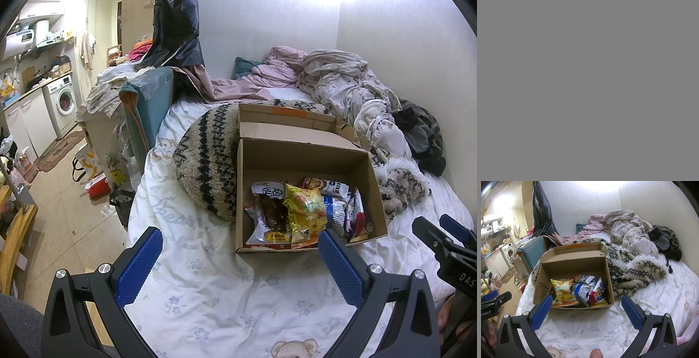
Prompt: Is the open brown cardboard box at pixel (571,267) nearer the camera than the red-and-white packet at pixel (594,296) is? Format: JSON
Response: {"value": false}

Prompt: Is the fuzzy cream-and-black striped blanket at pixel (631,271) nearer the camera than the surface at (579,325) is? Format: JSON
Response: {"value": false}

Prompt: Is the crinkly yellow-orange bag at pixel (561,290) nearer the camera than the surface at (534,214) is? Format: JSON
Response: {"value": true}

Prompt: Is the surface at (568,224) nearer the camera than the surface at (608,225) is? Format: JSON
Response: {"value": false}

Prompt: Is the surface at (634,302) nearer the camera than the white flower-print bedsheet at pixel (590,328) is? Format: JSON
Response: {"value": false}

Prompt: From the camera's point of view, is the white-and-blue pouch at pixel (582,290) more than 390 mm away? Format: JSON
Response: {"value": false}

Prompt: what's the real distance the white flower-print bedsheet at pixel (590,328) to the red-and-white packet at pixel (594,296)
I need it in mm. Format: JSON
Response: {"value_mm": 117}

Prompt: What's the camera's distance to the surface at (567,262)? I need it in mm. Format: JSON
Response: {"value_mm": 335}

